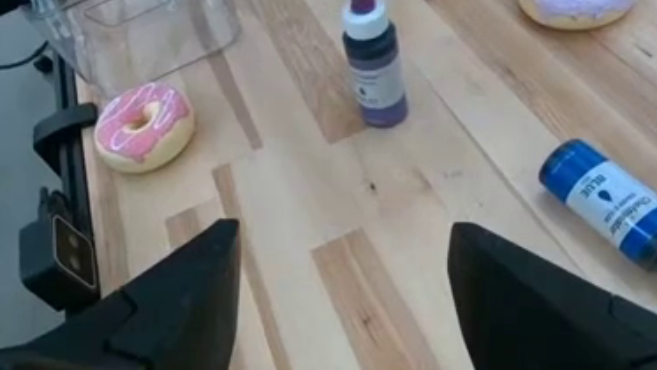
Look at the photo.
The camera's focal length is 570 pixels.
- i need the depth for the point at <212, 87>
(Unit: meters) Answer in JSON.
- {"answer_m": 0.486}
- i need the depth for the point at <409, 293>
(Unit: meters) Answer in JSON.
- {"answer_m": 0.340}
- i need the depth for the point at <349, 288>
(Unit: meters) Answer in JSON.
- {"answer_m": 0.350}
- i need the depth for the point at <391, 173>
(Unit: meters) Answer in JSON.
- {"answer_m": 0.393}
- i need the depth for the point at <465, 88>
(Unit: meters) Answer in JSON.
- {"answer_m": 0.424}
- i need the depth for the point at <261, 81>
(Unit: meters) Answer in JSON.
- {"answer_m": 0.476}
